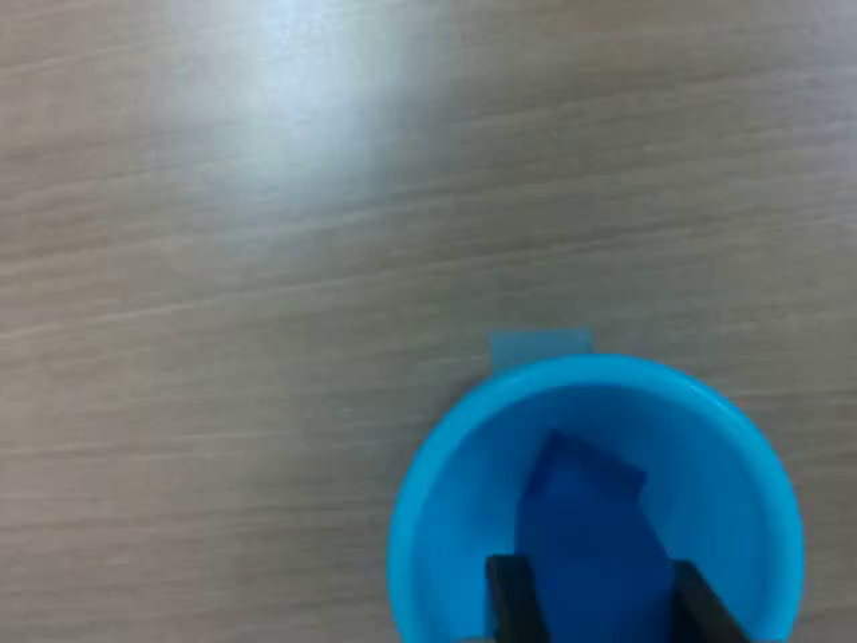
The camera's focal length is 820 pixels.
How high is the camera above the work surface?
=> 26.9 cm
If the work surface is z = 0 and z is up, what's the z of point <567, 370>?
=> 7.1 cm
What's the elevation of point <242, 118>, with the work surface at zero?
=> 0.0 cm
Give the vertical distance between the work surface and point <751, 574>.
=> 6.3 cm
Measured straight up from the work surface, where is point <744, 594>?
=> 6.3 cm
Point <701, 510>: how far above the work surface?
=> 3.2 cm
